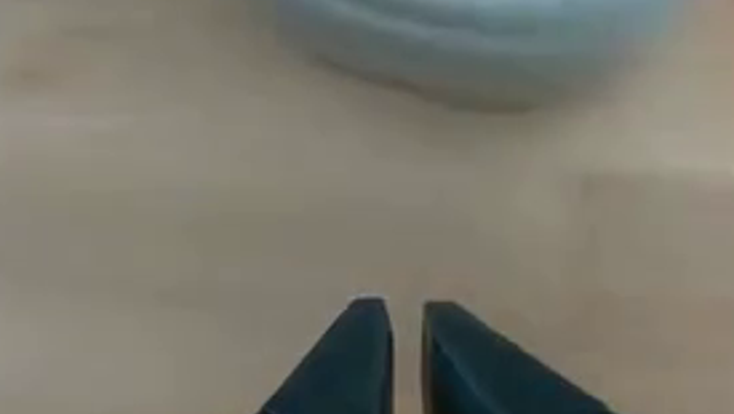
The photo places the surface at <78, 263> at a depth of 147 millimeters.
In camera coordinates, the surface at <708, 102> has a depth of 145 millimeters.
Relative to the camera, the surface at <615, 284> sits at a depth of 141 millimeters.
